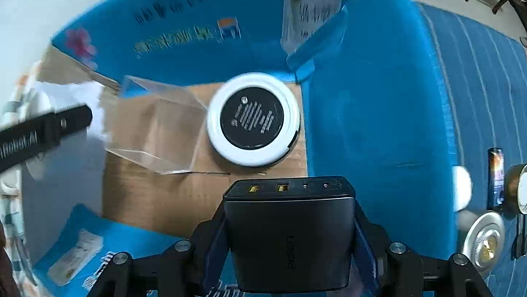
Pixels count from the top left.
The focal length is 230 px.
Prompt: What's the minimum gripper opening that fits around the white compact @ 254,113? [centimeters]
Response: The real-world width of the white compact @ 254,113 is close to 7.2 cm.

